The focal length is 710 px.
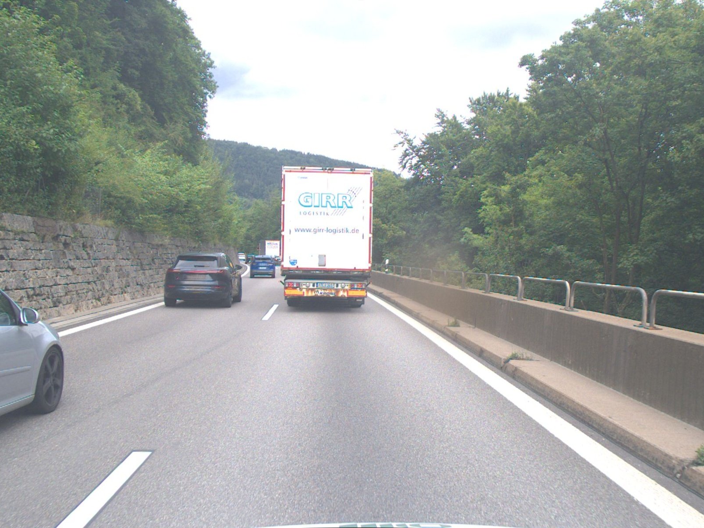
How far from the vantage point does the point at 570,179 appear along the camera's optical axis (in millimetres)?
29698

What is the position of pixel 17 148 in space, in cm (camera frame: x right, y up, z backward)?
(-705, 232, -1504)

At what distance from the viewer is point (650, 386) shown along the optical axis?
23.5ft

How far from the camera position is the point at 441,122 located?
201 ft

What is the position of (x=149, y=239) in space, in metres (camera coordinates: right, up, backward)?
(-7.82, 0.91, -27.49)

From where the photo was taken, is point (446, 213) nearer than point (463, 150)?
Yes

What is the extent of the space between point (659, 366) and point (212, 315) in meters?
13.4

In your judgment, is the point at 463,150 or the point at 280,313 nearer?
the point at 280,313

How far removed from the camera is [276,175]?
18968 mm

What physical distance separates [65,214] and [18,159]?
2.90 meters

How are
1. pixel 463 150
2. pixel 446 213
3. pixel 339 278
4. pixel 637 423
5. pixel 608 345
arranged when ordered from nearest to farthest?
pixel 637 423, pixel 608 345, pixel 339 278, pixel 446 213, pixel 463 150

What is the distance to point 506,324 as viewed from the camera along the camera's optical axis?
1287 centimetres

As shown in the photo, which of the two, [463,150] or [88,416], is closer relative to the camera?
[88,416]

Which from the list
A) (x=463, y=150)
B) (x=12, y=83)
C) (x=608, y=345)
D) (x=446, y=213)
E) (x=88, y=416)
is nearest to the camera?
(x=88, y=416)

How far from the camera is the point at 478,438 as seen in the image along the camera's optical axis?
247 inches

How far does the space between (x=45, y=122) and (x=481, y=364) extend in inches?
474

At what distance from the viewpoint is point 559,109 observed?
19.9 metres

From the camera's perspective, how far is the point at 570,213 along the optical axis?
28702 mm

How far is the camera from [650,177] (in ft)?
63.9

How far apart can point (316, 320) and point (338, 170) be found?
4072mm

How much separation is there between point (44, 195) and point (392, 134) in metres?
46.6

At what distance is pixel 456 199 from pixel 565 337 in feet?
140

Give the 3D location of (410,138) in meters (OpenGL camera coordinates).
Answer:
(5.09, 10.35, -61.58)
